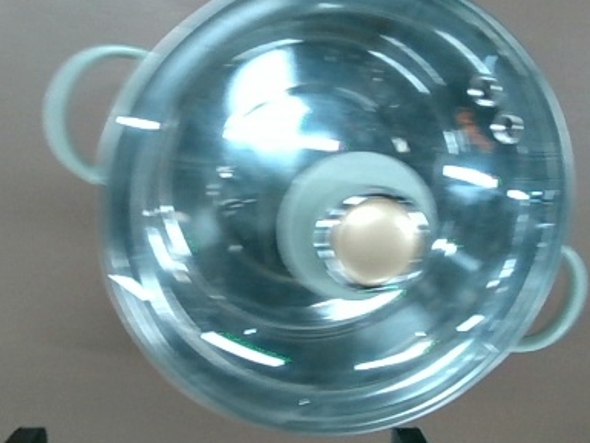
What's the distance from my viewpoint to the point at (520, 166)? Round it. Tell me briefly.
Depth: 13 in.
Is the camera more than 32 in away from the point at (520, 227)?
No.
Estimate the distance from the camera to the point at (521, 292). Round it. Tell me briefly.
About 13 in.
Tell me the distance from the viewpoint to the point at (544, 137). Round it. Tell me briefly.
Looks like 12 in.
What depth does the camera see the point at (141, 152) at? Round it. Tell me briefly.
Estimated at 12 in.
From the point at (521, 292), how far is the point at (305, 196)? Round it. Tell me briefly.
Somewhere around 6 in.
How far is the point at (305, 196) from me, looking through this camera? Round it. Tell me briefly.
10 in, roughly.
What's the camera's distance to the point at (503, 413)? Round it. Tell me briefly.
Around 20 in.
